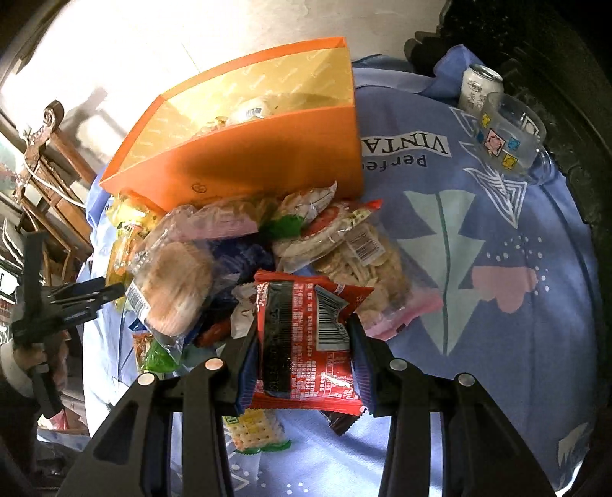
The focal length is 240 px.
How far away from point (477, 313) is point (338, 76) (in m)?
0.359

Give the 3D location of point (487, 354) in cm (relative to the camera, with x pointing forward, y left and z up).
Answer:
(15.2, -16.2, -8.6)

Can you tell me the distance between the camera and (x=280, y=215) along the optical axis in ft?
0.698

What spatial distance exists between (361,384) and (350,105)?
0.164 metres

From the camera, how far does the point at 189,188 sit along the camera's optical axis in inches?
9.36

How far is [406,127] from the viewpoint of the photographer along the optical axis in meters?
0.252

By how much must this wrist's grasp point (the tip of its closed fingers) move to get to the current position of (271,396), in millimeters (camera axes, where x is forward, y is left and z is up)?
(-39, 17, -24)

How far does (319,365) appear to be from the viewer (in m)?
0.090

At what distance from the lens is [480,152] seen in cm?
21.7

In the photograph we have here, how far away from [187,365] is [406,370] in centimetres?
23.4

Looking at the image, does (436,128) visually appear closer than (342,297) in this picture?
No

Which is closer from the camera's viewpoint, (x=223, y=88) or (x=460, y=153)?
(x=460, y=153)

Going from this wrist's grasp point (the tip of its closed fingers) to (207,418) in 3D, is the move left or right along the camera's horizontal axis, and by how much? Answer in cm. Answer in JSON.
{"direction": "left", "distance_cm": 2.8}

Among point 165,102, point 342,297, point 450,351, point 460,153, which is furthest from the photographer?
point 165,102

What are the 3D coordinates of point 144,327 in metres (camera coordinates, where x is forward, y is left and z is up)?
(0.205, 0.180, -0.075)

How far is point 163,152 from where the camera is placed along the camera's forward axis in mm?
179

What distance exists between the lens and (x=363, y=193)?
0.776ft

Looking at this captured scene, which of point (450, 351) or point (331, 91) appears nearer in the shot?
point (450, 351)

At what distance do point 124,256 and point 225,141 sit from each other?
0.162 m

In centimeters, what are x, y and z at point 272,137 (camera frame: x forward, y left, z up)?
(16.8, 2.8, 9.9)

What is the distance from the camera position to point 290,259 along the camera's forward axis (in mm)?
184

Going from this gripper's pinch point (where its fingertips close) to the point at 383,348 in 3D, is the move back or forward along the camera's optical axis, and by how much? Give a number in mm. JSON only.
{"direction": "back", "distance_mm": 44}

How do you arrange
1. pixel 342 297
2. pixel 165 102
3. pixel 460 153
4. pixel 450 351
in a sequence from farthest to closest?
pixel 165 102 > pixel 460 153 > pixel 450 351 > pixel 342 297

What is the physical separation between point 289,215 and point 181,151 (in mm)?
125

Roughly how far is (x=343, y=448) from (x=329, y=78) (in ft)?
1.511

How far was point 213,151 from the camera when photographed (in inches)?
7.31

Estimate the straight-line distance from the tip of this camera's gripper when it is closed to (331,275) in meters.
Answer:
0.073
